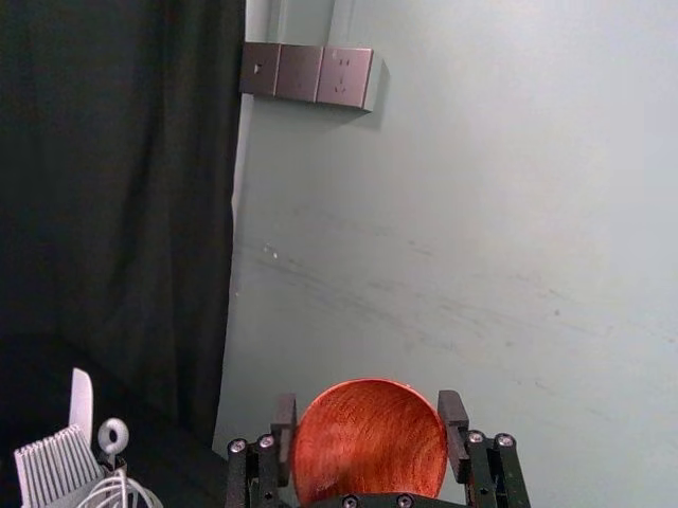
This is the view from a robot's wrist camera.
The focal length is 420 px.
From this vantage point, how far off is the surface at (561, 493)?
Answer:
Close to 0.62 m.
Let me know the depth of the surface at (121, 478).
Answer:
Depth: 0.20 m.
is the camera less than 1 m away from the surface at (573, 57)
Answer:
Yep.
